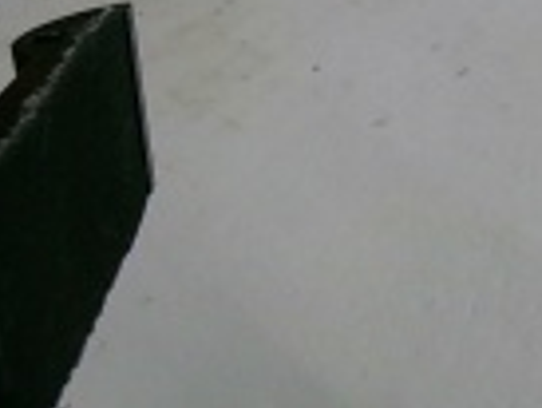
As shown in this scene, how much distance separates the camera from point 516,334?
18.7 cm

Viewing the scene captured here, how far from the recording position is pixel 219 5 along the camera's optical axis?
0.284 metres

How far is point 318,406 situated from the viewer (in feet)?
0.603

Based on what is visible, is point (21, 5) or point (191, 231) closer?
point (191, 231)

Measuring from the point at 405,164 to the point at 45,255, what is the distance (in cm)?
15.0

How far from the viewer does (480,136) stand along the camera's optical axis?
0.229m

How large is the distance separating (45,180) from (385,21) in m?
0.197

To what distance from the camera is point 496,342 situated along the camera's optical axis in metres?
0.187

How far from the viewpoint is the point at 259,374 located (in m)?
0.190

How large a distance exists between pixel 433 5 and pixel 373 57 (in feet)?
0.107

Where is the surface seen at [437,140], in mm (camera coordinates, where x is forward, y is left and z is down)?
(231, -46, -17)

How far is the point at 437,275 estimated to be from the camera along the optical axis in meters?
0.201

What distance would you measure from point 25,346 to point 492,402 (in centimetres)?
11.8

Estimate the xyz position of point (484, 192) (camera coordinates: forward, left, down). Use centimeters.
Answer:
(21.6, -5.5, -0.3)

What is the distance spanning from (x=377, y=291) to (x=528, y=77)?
0.087 metres

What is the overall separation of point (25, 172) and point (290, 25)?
0.198 m

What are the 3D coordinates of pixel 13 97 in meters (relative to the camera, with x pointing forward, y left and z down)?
(0.091, 0.026, -0.011)

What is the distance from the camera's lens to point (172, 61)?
26.7 cm

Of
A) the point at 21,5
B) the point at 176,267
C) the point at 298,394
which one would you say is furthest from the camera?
the point at 21,5

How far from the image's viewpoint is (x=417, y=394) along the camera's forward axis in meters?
0.182

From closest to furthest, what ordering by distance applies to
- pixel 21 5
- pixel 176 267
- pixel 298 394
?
pixel 298 394 < pixel 176 267 < pixel 21 5

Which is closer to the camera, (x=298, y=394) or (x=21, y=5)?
(x=298, y=394)

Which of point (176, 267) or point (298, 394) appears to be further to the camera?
point (176, 267)
